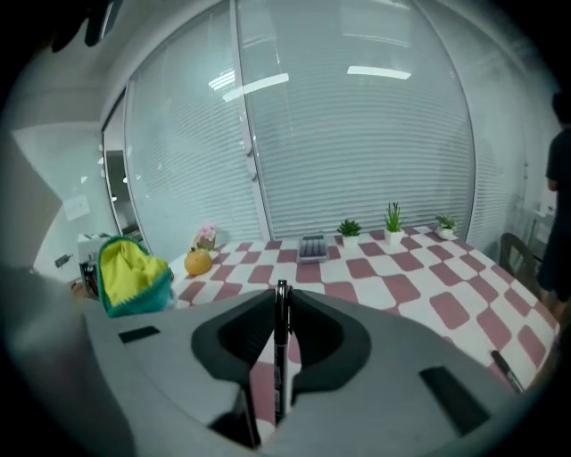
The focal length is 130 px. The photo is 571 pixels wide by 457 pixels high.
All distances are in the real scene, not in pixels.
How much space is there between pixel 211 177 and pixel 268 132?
323mm

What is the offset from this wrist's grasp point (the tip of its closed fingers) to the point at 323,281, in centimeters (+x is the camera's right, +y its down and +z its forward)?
(9.6, 8.1, 19.7)

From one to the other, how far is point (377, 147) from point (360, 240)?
0.351 metres

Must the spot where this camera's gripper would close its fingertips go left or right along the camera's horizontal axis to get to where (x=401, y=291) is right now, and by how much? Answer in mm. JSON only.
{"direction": "right", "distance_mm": 247}

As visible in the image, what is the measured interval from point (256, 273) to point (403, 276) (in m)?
0.387

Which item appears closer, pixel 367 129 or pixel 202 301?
pixel 202 301

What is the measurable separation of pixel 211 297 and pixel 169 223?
0.723 m

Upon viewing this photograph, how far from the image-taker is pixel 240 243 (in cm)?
60.4

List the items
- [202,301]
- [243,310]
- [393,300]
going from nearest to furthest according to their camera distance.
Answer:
1. [243,310]
2. [393,300]
3. [202,301]

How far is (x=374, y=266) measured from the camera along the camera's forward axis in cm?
30.7

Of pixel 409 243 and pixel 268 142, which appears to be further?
pixel 268 142

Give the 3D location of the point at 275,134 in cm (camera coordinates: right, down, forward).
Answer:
(-4.2, -35.0, 45.6)

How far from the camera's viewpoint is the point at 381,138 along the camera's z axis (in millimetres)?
382

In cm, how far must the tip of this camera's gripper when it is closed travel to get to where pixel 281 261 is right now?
31.4

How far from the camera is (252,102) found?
41.7 cm

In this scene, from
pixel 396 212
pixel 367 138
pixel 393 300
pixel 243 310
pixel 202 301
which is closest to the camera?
pixel 243 310

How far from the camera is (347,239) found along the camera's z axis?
1.309ft

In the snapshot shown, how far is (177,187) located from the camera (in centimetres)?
61.2

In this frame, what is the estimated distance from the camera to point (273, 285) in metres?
0.321

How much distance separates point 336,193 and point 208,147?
59.4cm

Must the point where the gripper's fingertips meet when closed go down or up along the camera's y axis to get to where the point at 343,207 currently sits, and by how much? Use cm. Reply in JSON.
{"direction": "up", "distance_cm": 12.5}

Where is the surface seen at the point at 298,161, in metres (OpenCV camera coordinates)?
(0.046, -0.245, 0.477)

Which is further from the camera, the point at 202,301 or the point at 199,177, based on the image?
the point at 199,177

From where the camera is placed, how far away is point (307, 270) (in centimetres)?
35.2

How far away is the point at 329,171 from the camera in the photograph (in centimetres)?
46.8

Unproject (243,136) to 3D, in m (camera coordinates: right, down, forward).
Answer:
(-0.164, -0.343, 0.446)

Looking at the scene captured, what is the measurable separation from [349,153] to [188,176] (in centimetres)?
74.3
